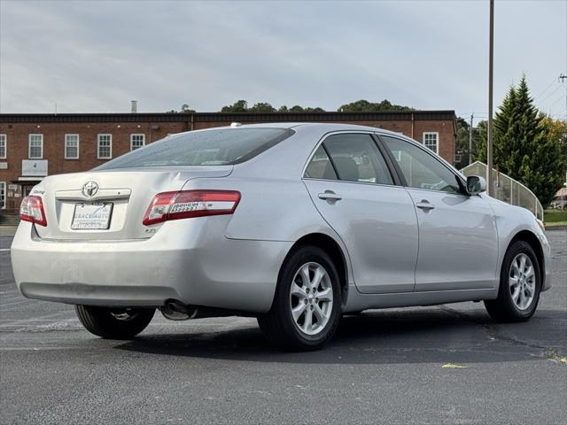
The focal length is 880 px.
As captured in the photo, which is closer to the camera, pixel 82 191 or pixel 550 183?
pixel 82 191

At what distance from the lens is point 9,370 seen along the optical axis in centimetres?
554

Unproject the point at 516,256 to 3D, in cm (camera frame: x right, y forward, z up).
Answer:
(216, 821, -41)

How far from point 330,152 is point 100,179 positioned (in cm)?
182

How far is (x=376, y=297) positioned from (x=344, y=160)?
1.08 m

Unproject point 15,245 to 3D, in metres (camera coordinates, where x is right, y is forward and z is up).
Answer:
(-1.91, 6.31, -0.24)

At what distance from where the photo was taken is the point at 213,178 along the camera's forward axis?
18.9 feet

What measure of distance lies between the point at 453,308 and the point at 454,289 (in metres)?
1.95

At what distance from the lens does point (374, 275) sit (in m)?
6.71

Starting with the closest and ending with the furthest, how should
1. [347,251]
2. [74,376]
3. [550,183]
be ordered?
[74,376]
[347,251]
[550,183]

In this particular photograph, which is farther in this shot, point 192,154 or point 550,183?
point 550,183

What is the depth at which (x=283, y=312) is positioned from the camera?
590 cm

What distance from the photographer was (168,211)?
18.5 feet

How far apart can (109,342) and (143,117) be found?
175 feet

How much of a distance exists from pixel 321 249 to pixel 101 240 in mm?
1552

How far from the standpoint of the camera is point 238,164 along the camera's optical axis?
603cm

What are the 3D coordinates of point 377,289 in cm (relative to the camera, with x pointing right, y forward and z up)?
(72, 675, -59)

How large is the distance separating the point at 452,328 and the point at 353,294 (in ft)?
5.08

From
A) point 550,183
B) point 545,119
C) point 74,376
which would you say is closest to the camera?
point 74,376

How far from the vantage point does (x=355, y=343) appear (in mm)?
6684

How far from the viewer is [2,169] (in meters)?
59.5

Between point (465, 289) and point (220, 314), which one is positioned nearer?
point (220, 314)

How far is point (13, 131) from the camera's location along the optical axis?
5997 centimetres
